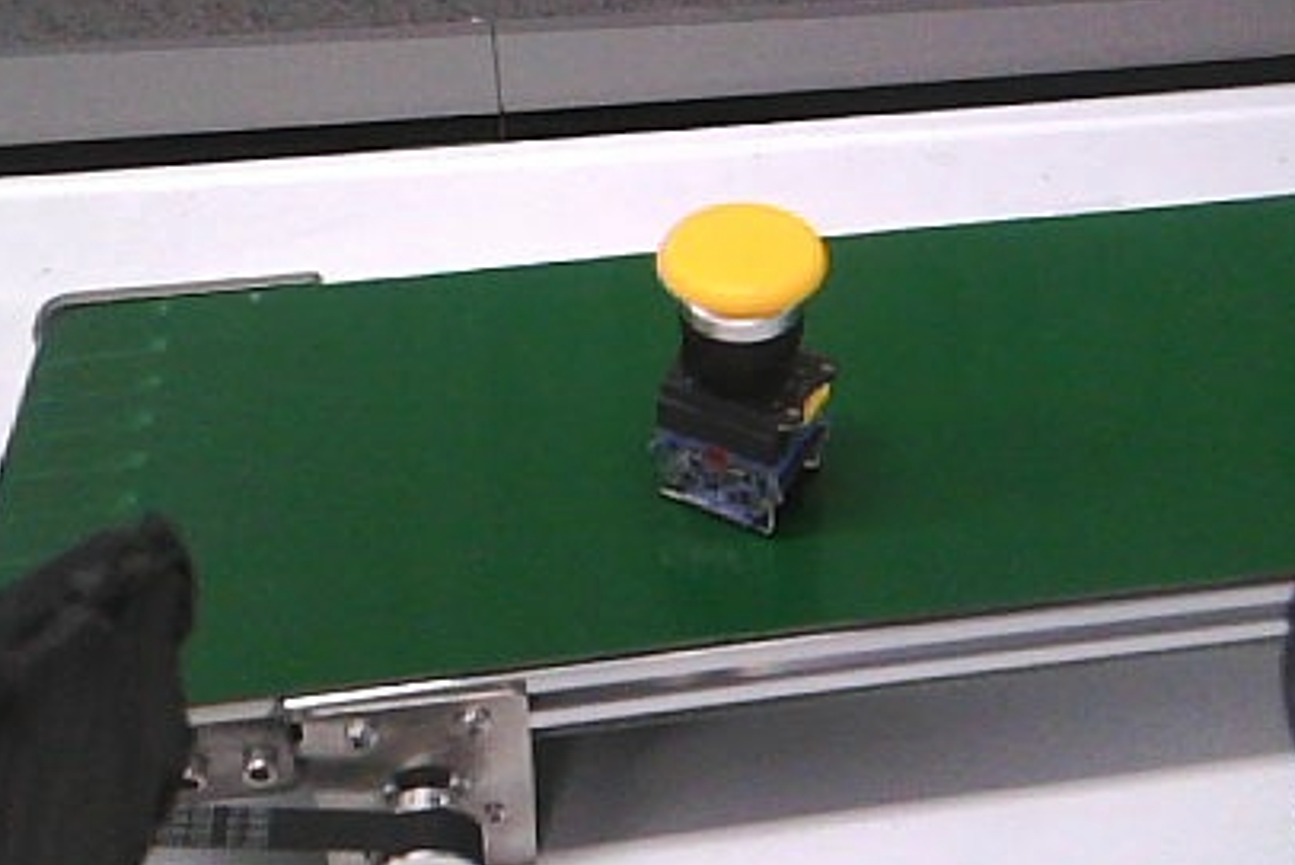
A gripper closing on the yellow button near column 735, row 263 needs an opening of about 3.8 cm.
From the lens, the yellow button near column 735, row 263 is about 35.3 cm away.
